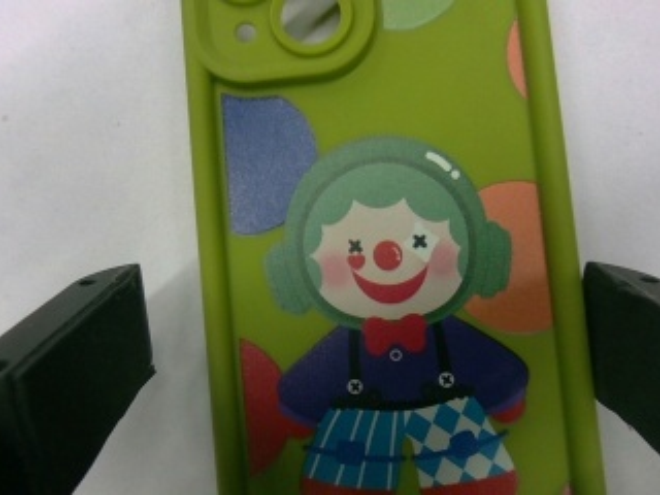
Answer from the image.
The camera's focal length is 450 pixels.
**Question:** Can you tell how far the green case near (382, 256) is from the camera?
(A) 13.2 cm
(B) 9.5 cm
(C) 6.8 cm
**Answer:** B

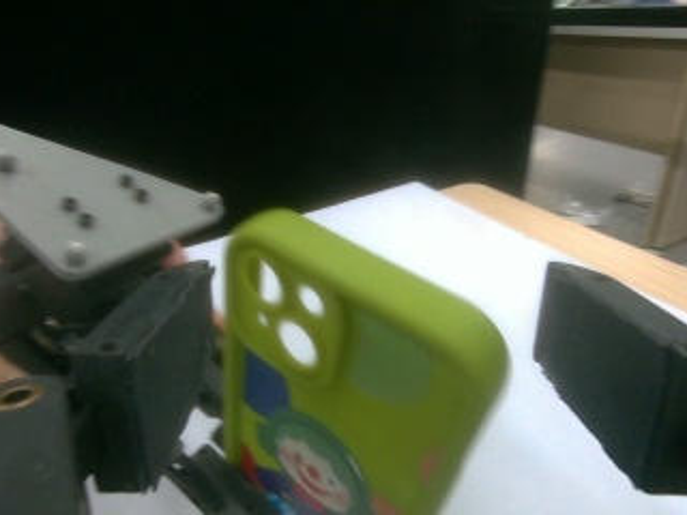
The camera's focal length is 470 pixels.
**Question:** Can you tell how far the spot at pixel (527, 146) is from the camera?
(A) 138.4 cm
(B) 268.5 cm
**Answer:** A

